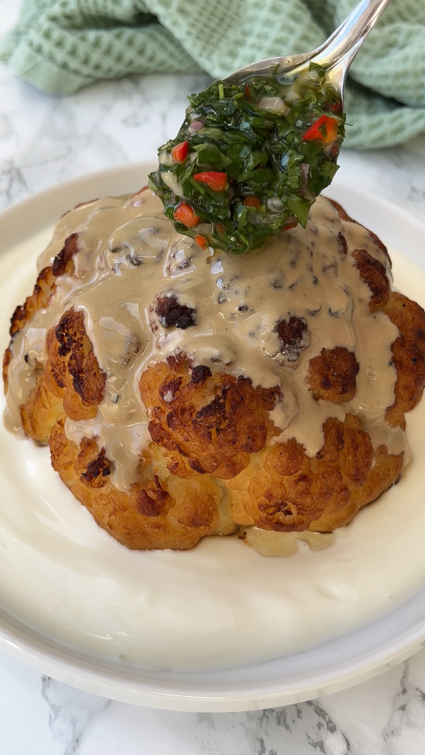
What is the direct line distance between the browned cauliflower floret seen at (145, 501) and the spot at pixel (140, 465)?
1.3 centimetres
Give the depth of the browned cauliflower floret seen at (145, 501) relative to the camera.
Options: 33.3 centimetres | 19.3 centimetres
33.3 centimetres
how far is it the spot at pixel (258, 508) to the spot at pixel (414, 523)
Options: 6.0 centimetres | 11.1 centimetres | 3.3 centimetres
6.0 centimetres
